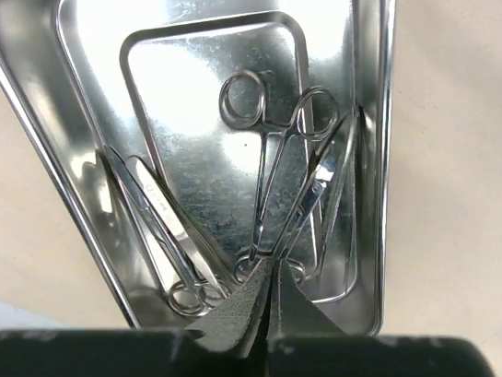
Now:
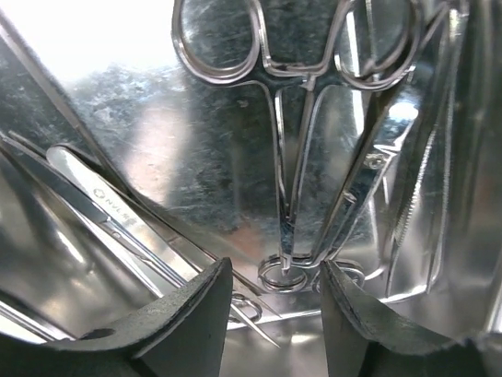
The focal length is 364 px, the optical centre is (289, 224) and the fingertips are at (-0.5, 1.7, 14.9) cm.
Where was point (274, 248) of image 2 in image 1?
[248, 242]
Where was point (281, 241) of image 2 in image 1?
[254, 237]
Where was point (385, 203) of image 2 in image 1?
[320, 218]
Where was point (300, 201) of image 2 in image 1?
[269, 209]
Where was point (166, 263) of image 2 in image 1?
[177, 245]
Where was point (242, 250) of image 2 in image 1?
[229, 241]
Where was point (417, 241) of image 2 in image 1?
[341, 249]
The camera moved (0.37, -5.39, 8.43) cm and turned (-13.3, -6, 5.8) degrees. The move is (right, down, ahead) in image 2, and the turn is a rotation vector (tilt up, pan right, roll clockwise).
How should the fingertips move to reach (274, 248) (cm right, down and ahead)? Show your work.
In image 1: (248, 242)
Lens distortion: small
With the camera's turn undone = (248, 242) rotated by (13.3, 6, -5.8) degrees = (284, 159)
Disparity in y = 159 - 248 = -89 px
Pixels from centre = 159 - 224 = -65 px
Depth = (focal length · move down - pixels from centre · move ahead) / disparity = (364 · (-5.39) - (-65) · 8.43) / (-89) = (-1961.96 - (-547.95)) / (-89) = -1414.01 / (-89) = 15.9 cm
Right of the camera = (x - centre x) · depth / focal length = (274 - 289) · 15.9 / 364 = -0.7 cm
Down from the camera = (y - centre y) · depth / focal length = (248 - 224) · 15.9 / 364 = 1.0 cm
Offset = (right, down, depth) - fingertips = (-0.7, 1.0, 15.9) - (-0.5, 1.7, 14.9) = (-0.2, -0.7, 1.0) cm
Between the fingers? maybe
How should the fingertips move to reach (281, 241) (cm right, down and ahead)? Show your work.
In image 1: (254, 237)
Lens distortion: small
With the camera's turn undone = (254, 237) rotated by (13.3, 6, -5.8) degrees = (289, 153)
Disparity in y = 153 - 241 = -88 px
Pixels from centre = 153 - 224 = -71 px
Depth = (focal length · move down - pixels from centre · move ahead) / disparity = (364 · (-5.39) - (-71) · 8.43) / (-88) = (-1961.96 - (-598.53)) / (-88) = -1363.43 / (-88) = 15.5 cm
Right of the camera = (x - centre x) · depth / focal length = (281 - 289) · 15.5 / 364 = -0.3 cm
Down from the camera = (y - centre y) · depth / focal length = (241 - 224) · 15.5 / 364 = 0.7 cm
Offset = (right, down, depth) - fingertips = (-0.3, 0.7, 15.5) - (-0.5, 1.7, 14.9) = (0.2, -1.0, 0.6) cm
Between the fingers? maybe
